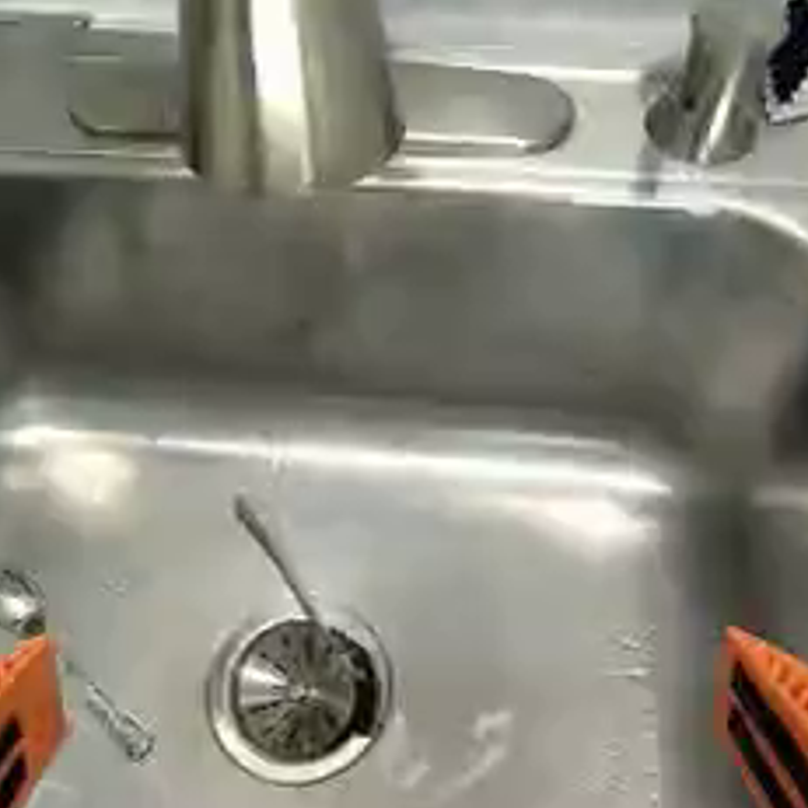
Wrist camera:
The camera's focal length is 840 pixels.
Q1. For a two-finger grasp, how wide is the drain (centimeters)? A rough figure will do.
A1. roughly 11 cm

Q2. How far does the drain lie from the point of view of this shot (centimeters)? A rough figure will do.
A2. I'd estimate 52 cm.

